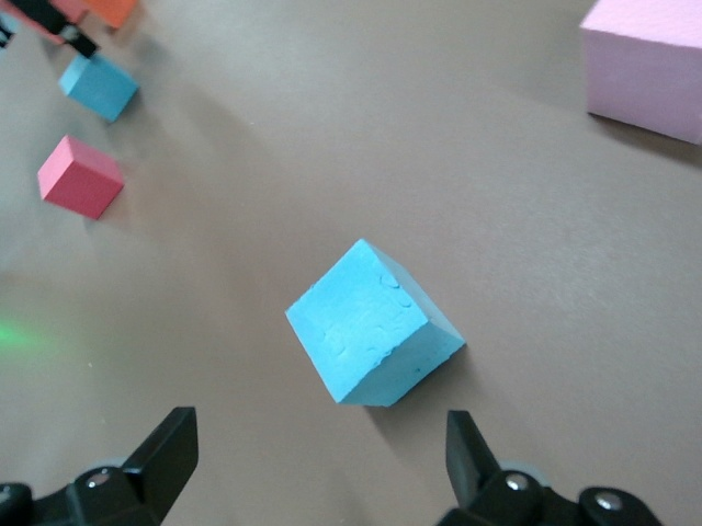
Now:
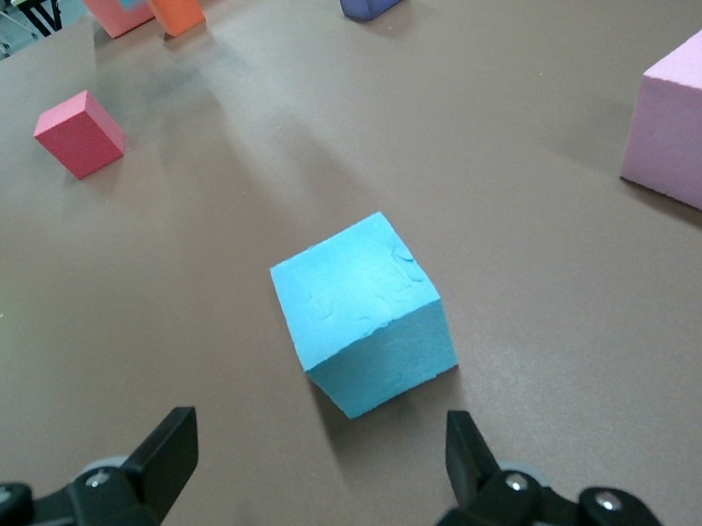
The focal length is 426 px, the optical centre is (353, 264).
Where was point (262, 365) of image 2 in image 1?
[307, 371]
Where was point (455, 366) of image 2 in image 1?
[464, 345]
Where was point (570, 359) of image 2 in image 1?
[561, 320]
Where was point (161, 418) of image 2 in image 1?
[244, 429]
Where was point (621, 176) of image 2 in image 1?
[588, 112]
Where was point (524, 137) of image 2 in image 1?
[488, 83]
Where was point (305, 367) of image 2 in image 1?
[336, 400]
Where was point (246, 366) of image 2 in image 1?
[295, 374]
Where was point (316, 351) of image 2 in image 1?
[341, 384]
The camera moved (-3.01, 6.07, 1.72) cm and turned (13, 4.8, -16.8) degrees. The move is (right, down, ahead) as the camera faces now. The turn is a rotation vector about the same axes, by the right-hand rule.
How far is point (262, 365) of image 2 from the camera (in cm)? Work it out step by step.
Same point in image 1: (307, 371)
Lens distortion: small
Corrected for the turn = (307, 371) rotated by (-13, -4.8, 16.8) degrees = (218, 457)
Disparity in y = 457 - 365 = 92 px
Pixels from centre = 457 - 264 = 193 px
Depth = (focal length * move down - pixels from centre * move ahead) / disparity = (426 * 6.07 - 193 * 1.72) / 92 = (2585.82 - 331.96) / 92 = 2253.86 / 92 = 24.5 cm
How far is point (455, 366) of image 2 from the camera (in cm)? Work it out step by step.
Same point in image 1: (464, 345)
Lens distortion: small
Corrected for the turn = (464, 345) rotated by (-13, -4.8, 16.8) degrees = (390, 474)
Disparity in y = 474 - 366 = 108 px
Pixels from centre = 474 - 264 = 210 px
Depth = (focal length * move down - pixels from centre * move ahead) / disparity = (426 * 6.07 - 210 * 1.72) / 108 = (2585.82 - 361.2) / 108 = 2224.62 / 108 = 20.6 cm
